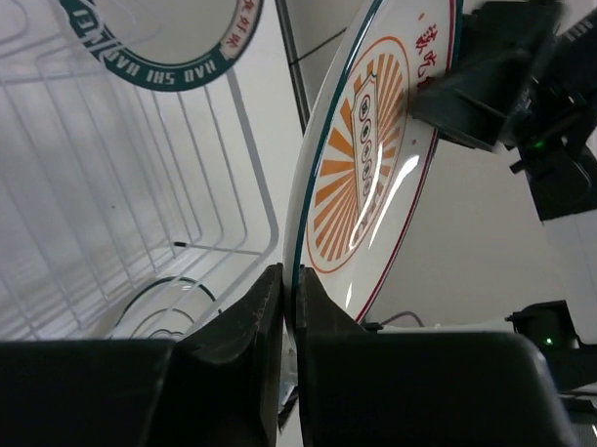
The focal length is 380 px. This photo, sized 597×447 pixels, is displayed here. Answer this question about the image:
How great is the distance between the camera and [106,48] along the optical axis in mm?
343

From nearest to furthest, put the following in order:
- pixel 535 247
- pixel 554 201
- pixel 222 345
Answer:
pixel 222 345 → pixel 554 201 → pixel 535 247

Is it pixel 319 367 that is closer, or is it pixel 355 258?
pixel 319 367

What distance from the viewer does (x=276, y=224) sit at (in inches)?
17.82

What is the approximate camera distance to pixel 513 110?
25.4 centimetres

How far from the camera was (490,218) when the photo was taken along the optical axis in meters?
0.786

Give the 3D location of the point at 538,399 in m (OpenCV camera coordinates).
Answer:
(0.019, 0.014, 0.030)

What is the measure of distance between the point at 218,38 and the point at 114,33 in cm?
9.5

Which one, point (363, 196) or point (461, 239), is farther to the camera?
point (461, 239)

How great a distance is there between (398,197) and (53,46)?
0.314 metres

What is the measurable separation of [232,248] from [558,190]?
39.1cm

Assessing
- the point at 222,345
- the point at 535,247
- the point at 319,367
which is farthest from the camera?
the point at 535,247

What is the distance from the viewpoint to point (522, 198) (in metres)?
0.756

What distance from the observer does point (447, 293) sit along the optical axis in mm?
878

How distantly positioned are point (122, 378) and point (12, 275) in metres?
0.325

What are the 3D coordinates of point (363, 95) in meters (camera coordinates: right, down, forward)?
(0.031, -0.061, 0.180)

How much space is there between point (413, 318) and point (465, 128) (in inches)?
30.20

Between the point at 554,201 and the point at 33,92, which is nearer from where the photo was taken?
the point at 33,92

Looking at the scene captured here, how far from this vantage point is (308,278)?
0.122 metres

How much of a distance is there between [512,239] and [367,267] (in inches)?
25.70

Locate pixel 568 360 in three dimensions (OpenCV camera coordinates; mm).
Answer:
(315, 160, 434)

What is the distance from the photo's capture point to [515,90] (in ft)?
0.819

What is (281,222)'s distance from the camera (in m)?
0.679
